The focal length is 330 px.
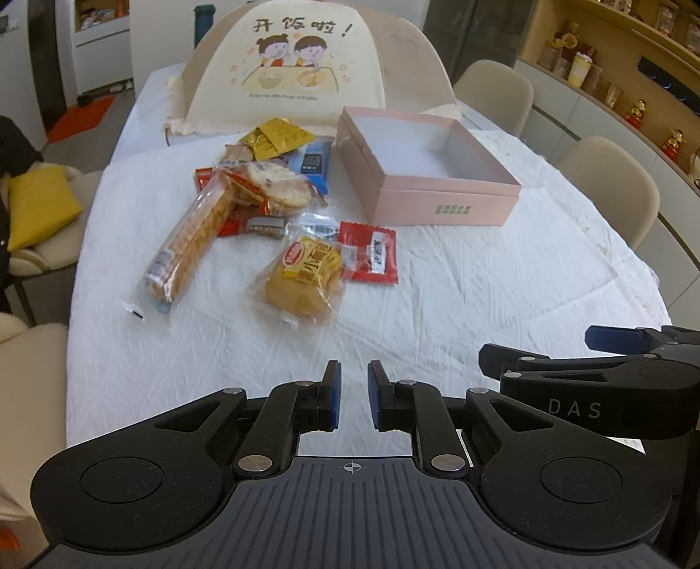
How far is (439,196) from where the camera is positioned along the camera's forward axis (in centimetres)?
35.2

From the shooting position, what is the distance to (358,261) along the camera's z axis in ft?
1.066

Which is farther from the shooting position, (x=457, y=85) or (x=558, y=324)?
(x=457, y=85)

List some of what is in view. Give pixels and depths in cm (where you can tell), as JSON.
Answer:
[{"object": "cream mesh food cover", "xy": [298, 75]}, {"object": "long biscuit sleeve", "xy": [190, 243], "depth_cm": 26.8}, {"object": "yellow packet", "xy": [276, 138], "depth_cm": 39.5}, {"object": "red sachet", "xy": [371, 258], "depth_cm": 32.9}, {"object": "yellow cushion", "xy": [42, 206]}, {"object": "small bread packet", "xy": [304, 280], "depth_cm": 25.6}]

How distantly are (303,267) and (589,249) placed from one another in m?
0.474

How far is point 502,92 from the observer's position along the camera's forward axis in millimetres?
1212

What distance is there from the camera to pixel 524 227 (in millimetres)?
429

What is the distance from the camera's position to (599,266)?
0.414 metres

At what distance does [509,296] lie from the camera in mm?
337

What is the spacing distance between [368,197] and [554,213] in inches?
14.01

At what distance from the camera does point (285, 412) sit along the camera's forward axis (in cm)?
8.1

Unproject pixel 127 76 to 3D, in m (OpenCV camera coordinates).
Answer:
(-2.556, -2.436, 2.483)

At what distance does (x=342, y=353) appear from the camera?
0.863 ft

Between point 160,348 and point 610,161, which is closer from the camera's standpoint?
point 160,348

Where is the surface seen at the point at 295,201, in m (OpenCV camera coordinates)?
(-0.057, -0.090, 0.324)

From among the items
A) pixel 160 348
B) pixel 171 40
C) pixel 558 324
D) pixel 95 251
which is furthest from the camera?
pixel 171 40

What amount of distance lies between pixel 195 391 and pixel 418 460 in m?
0.210

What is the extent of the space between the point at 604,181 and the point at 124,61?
169.32 inches
